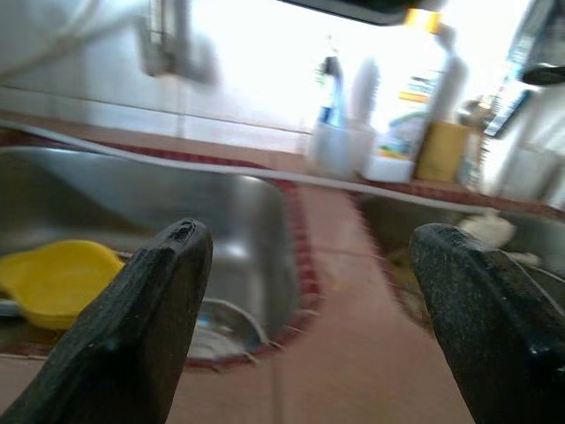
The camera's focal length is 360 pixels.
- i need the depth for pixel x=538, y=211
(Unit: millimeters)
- Close to 553 mm.
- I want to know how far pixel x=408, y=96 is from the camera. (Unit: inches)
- Close to 18.4 in.
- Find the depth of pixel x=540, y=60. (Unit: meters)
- The camera is 0.328 m from pixel x=540, y=60.
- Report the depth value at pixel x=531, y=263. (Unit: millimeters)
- 561 mm or so.
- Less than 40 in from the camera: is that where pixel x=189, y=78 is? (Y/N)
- Y
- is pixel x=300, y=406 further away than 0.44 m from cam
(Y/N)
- N
